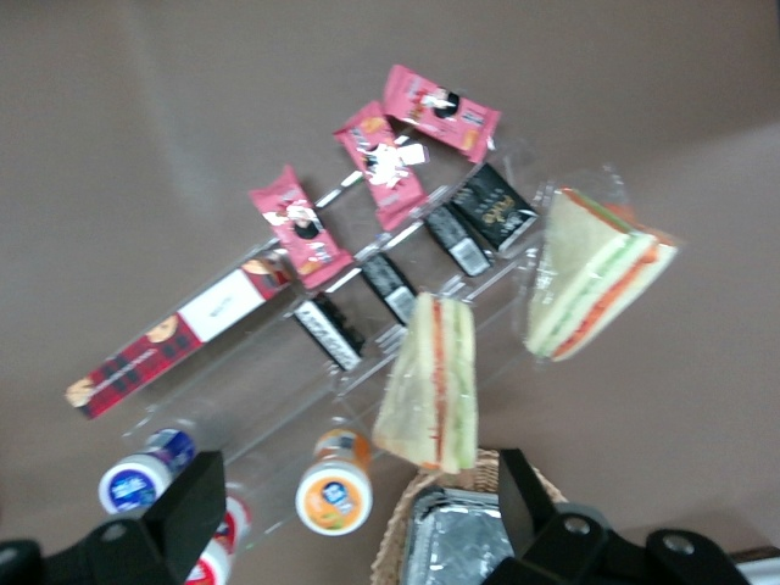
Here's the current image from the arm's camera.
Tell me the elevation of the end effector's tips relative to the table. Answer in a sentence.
The fingertips are 41.9 centimetres off the table.
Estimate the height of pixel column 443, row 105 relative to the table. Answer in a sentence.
Relative to the table, the height of pixel column 443, row 105 is 6.7 centimetres.
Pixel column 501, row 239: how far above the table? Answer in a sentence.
Relative to the table, the height of pixel column 501, row 239 is 11.9 centimetres.
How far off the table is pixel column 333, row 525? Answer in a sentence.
Measured up from the table, pixel column 333, row 525 is at 23.0 centimetres.
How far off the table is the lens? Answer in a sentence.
The lens's height over the table is 56.7 centimetres.
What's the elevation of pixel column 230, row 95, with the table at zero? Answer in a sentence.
Relative to the table, the height of pixel column 230, row 95 is 0.0 centimetres.
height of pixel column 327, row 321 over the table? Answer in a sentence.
Relative to the table, the height of pixel column 327, row 321 is 14.4 centimetres.
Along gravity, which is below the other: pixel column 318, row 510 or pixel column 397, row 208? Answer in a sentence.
The one that's lower is pixel column 397, row 208.
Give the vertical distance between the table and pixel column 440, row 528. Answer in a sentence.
Relative to the table, the height of pixel column 440, row 528 is 6.6 centimetres.
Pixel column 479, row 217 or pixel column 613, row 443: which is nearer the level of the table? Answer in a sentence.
The one that's lower is pixel column 613, row 443.
